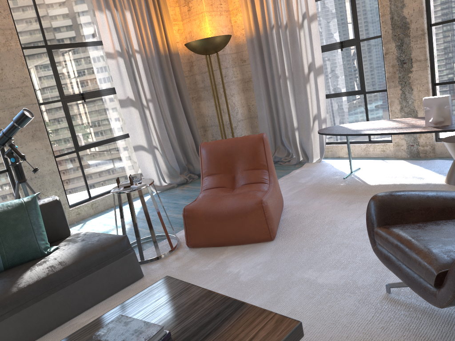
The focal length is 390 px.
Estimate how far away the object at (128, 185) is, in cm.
324.6
